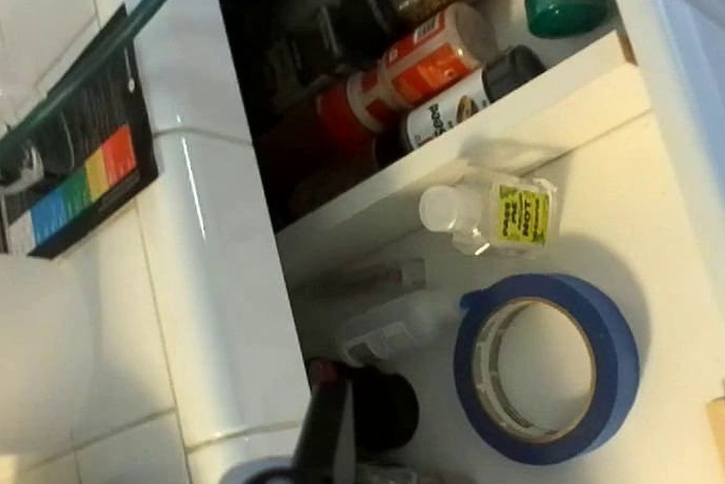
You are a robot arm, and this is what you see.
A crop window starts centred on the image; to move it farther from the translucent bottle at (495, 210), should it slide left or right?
left
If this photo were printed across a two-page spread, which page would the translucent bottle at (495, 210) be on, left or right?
right
